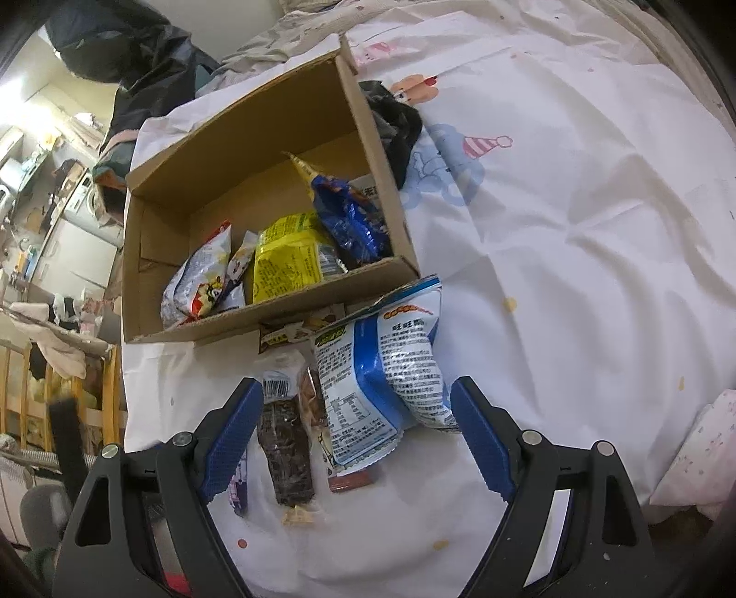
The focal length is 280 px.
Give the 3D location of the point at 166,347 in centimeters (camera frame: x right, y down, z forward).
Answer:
(-25.5, 5.6, 31.5)

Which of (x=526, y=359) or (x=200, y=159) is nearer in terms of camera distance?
(x=526, y=359)

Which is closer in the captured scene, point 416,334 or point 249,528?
point 416,334

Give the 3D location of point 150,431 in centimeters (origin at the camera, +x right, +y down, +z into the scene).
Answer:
(-28.7, 17.5, 28.7)

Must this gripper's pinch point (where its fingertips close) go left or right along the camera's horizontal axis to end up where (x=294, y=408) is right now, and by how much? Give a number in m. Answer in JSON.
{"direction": "left", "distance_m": 0.052}

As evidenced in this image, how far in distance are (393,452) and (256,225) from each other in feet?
0.843

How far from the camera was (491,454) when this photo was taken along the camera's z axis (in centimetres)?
7.0

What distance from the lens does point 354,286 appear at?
0.172 meters

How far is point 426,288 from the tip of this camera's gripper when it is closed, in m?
0.084

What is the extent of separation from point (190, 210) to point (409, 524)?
1.379 feet

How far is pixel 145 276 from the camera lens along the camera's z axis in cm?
25.6

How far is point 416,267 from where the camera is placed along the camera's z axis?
7.33 inches

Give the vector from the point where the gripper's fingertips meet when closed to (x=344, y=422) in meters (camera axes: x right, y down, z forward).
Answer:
(-0.008, 0.033, 0.031)

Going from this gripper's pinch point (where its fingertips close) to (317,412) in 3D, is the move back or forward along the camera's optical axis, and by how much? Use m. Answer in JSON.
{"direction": "forward", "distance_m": 0.069}

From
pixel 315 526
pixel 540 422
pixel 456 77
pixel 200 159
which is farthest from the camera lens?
pixel 456 77

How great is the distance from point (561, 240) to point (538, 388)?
0.115m

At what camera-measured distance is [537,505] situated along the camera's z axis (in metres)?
0.044

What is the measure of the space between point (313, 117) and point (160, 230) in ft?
0.751

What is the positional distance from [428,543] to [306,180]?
0.860 ft

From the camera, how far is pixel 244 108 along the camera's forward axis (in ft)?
0.629

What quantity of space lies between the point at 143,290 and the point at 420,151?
342 millimetres

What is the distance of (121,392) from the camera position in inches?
42.95

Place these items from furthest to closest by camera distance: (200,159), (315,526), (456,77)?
(456,77) > (200,159) > (315,526)

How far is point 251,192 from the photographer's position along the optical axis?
0.295 metres

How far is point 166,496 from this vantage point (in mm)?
46

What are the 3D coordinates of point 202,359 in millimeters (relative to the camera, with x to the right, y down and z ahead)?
(-175, 61, 283)

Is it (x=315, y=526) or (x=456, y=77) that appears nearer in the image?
(x=315, y=526)
